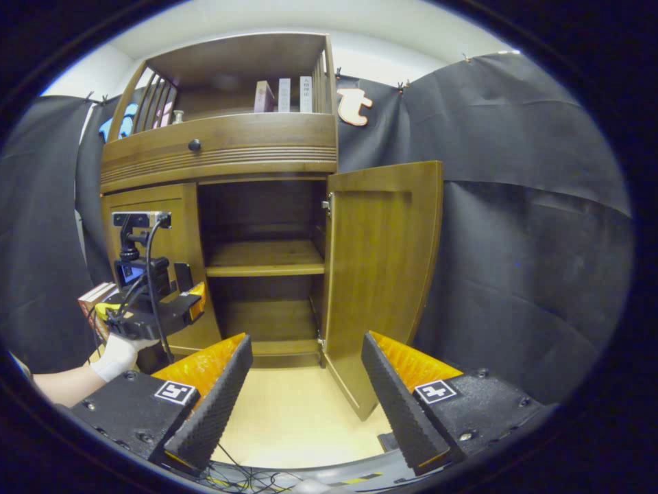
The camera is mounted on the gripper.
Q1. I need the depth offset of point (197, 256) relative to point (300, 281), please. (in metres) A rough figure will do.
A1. Roughly -0.42 meters.

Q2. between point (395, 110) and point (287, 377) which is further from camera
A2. point (395, 110)

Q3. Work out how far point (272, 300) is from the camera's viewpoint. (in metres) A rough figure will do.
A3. 0.79 meters or so.

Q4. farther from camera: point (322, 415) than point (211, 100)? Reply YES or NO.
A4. NO.

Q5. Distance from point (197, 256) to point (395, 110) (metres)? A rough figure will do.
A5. Around 1.26 meters, point to point.

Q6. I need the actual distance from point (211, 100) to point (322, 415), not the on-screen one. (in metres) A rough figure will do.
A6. About 1.22 meters.

